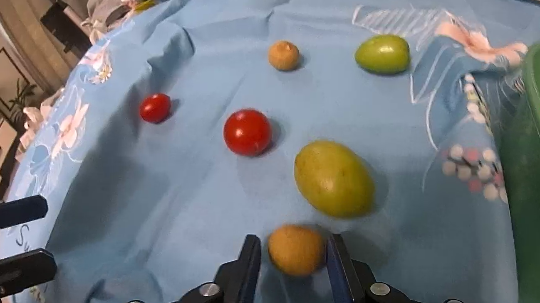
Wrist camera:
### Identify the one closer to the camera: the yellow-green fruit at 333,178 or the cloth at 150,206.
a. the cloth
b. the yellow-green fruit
b

